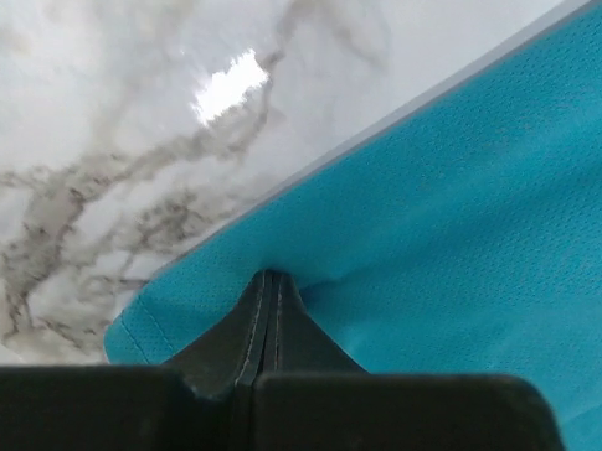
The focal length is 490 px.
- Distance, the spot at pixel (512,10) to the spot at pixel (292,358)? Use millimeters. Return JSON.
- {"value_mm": 91}
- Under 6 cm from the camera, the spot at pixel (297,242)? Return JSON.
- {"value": false}
